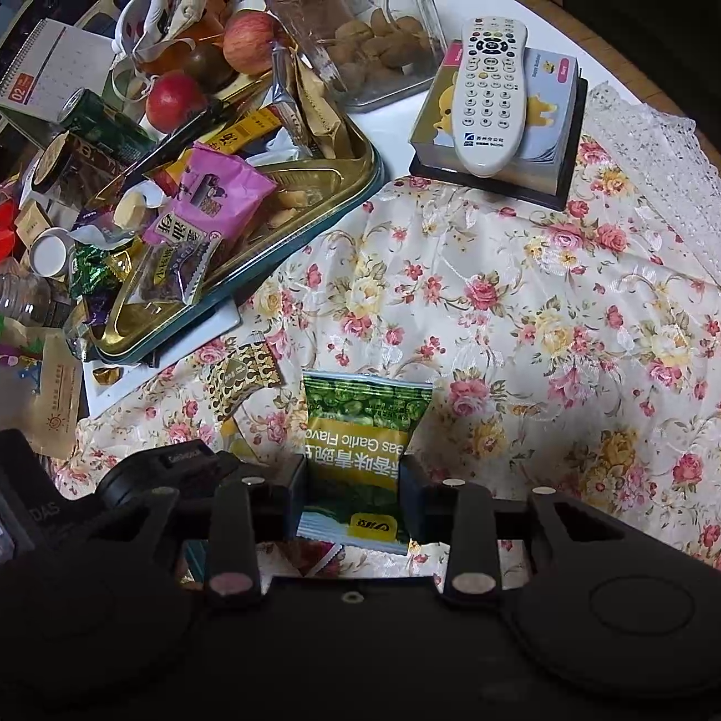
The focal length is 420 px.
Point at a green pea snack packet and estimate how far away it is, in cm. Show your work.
Position in the image: (361, 419)
Edges: (344, 543), (368, 375)
Apparent span = sqrt((368 - 344)**2 + (543 - 375)**2) = 170 px
Physical span ~ 6.1 cm
Depth = focal length * physical span / apparent span = 420 * 6.1 / 170 = 15.1 cm
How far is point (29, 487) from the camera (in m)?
0.130
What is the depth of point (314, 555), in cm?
28.4
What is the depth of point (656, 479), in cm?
21.4
